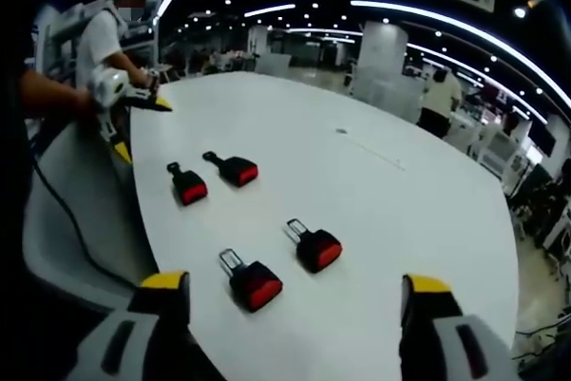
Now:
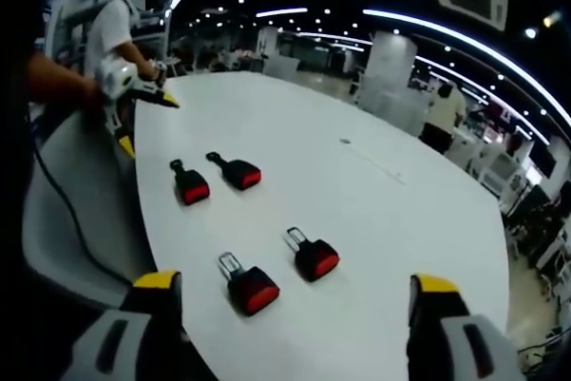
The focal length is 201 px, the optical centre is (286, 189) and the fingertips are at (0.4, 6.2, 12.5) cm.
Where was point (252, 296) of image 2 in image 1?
[254, 291]
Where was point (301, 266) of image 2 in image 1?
[303, 258]
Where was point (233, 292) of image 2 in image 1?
[235, 288]
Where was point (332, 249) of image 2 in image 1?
[334, 238]
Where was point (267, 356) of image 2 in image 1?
[273, 352]
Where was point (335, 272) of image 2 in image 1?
[338, 262]
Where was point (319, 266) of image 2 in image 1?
[322, 257]
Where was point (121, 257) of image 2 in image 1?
[122, 259]
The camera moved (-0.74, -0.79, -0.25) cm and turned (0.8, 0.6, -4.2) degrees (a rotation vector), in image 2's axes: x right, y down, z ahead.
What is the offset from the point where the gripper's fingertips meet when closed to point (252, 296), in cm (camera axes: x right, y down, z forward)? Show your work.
Same point in image 1: (254, 291)
Lens distortion: too large to triangulate
Estimated depth ≈ 19.5 cm
Right of the camera ≈ -3.8 cm
Down from the camera ≈ 11.7 cm
Offset = (right, down, depth) - fingertips = (-3.8, 11.7, 19.5) - (0.4, 6.2, 12.5) = (-4.2, 5.5, 7.0) cm
Between the fingers? no
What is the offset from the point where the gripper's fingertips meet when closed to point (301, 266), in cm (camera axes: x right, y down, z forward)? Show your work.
Same point in image 1: (303, 258)
Lens distortion: small
With the camera's turn undone = (303, 258) rotated by (-0.8, -0.6, 4.2) degrees = (296, 262)
Disparity in x = 296 - 301 = -5 px, too small to triangulate
Estimated depth ≈ 25.3 cm
Right of the camera ≈ 2.0 cm
Down from the camera ≈ 10.3 cm
Offset = (right, down, depth) - fingertips = (2.0, 10.3, 25.3) - (0.4, 6.2, 12.5) = (1.6, 4.1, 12.8) cm
Between the fingers? no
